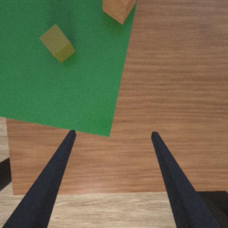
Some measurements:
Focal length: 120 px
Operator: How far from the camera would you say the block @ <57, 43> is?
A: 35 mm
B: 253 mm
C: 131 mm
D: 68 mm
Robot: B
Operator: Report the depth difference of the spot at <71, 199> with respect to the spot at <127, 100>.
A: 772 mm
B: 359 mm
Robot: A
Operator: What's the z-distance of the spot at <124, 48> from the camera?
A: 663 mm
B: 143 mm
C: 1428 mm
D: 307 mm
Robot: D
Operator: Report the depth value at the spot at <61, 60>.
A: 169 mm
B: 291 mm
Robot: B
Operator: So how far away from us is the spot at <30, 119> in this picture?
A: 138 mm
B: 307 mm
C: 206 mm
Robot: B
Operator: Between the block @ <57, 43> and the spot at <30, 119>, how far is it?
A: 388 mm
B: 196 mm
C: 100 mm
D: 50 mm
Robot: B
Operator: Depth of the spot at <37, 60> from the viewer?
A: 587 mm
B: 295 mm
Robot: B
